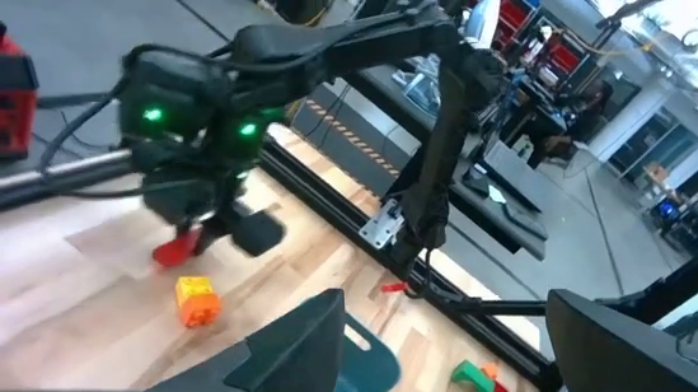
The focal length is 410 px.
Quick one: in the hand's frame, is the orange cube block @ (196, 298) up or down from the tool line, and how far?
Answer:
Down: 16.6 cm
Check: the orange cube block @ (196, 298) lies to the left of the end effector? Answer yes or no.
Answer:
Yes
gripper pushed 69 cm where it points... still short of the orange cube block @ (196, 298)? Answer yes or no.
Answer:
No
